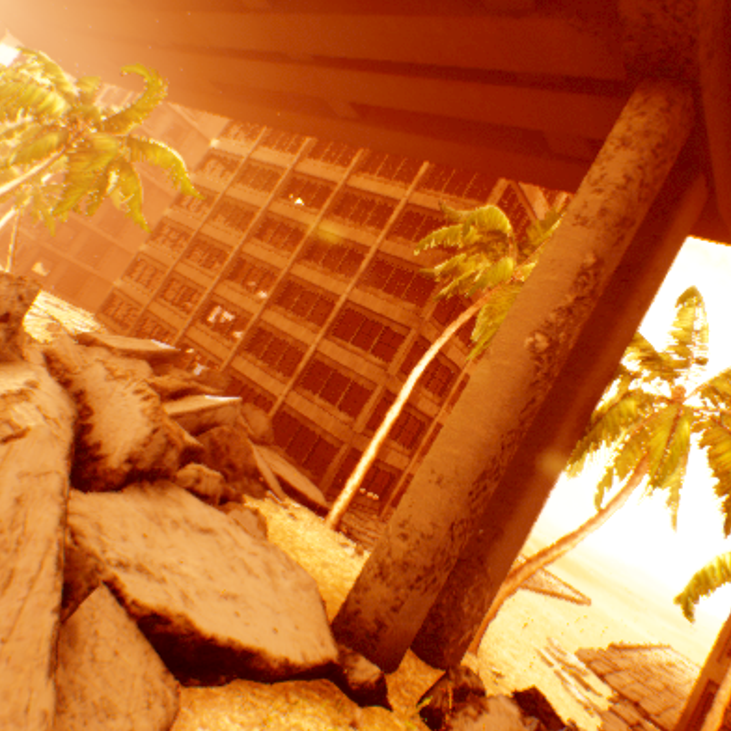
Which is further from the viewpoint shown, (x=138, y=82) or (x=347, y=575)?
(x=138, y=82)

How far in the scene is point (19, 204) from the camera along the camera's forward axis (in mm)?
32754

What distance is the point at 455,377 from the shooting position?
31.0 metres

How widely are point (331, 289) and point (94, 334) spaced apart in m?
11.9

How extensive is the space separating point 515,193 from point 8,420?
1015 inches

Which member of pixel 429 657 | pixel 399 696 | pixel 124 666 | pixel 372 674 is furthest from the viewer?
pixel 429 657

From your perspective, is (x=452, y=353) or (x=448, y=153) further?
(x=452, y=353)

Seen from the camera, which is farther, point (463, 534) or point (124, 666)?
point (463, 534)

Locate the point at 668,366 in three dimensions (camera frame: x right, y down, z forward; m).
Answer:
(7.87, 0.01, 14.67)

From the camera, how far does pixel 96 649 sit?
6.83 m

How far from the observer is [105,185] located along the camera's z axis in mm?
25119

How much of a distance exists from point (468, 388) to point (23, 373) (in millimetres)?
7635

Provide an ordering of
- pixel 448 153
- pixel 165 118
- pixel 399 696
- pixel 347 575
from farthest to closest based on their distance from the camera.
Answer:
pixel 165 118
pixel 448 153
pixel 347 575
pixel 399 696

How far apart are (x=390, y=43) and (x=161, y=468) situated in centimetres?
1598

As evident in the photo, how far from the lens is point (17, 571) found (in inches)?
213

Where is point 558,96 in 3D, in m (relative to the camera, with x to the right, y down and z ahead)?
(5.83, -8.09, 16.94)

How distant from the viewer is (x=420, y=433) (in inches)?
1212

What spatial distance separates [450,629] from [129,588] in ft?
26.1

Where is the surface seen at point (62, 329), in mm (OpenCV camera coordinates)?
(-15804, -2054, 33500)

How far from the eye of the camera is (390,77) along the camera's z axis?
71.0 ft

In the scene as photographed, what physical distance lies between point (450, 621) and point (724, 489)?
771cm

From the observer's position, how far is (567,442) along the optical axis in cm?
1406

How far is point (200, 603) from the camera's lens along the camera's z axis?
872 cm
